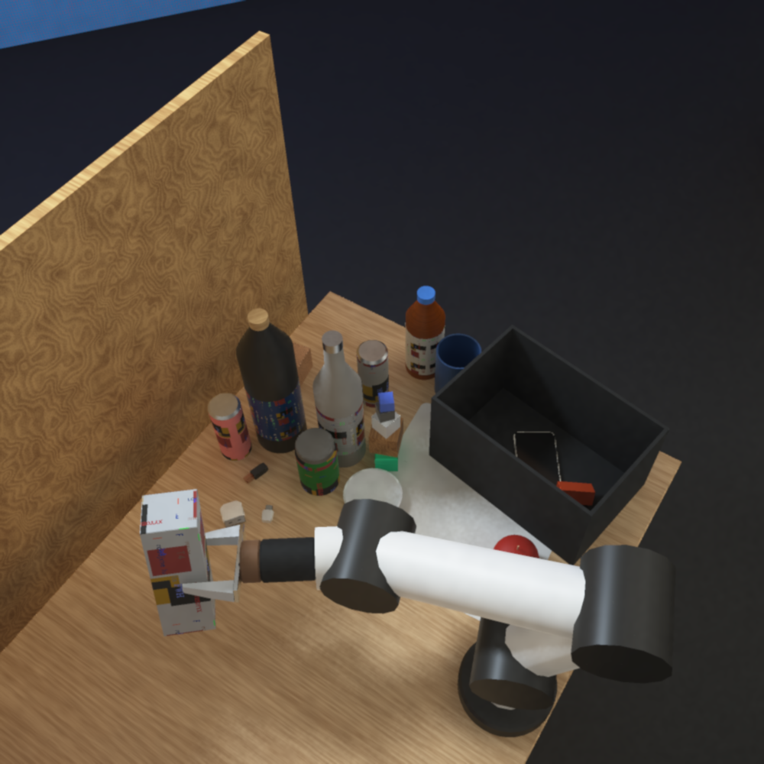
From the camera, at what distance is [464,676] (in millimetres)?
1217

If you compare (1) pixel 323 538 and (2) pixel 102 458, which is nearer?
(1) pixel 323 538

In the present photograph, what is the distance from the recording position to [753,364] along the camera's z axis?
2.439 m

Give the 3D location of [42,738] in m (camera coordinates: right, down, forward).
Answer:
(-0.477, 0.501, 1.214)

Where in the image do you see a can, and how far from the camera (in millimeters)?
(230, 426), 1386 millimeters

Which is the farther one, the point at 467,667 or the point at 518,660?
the point at 467,667

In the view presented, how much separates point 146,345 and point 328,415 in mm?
321

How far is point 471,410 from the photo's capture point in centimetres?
149.2

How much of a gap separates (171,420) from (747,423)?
1564 mm

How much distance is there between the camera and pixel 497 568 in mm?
1009

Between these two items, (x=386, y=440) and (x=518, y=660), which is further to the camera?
(x=386, y=440)

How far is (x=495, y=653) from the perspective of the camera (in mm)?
1069

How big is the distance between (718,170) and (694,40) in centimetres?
77.1

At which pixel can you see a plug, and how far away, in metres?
[267, 514], 1.401 metres

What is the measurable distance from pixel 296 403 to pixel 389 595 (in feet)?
1.365

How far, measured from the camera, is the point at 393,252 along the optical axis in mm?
2726

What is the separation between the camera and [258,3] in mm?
3591

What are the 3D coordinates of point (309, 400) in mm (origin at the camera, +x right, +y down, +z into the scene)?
(-129, 34, 1546)

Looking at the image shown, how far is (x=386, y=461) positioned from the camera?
1.427m
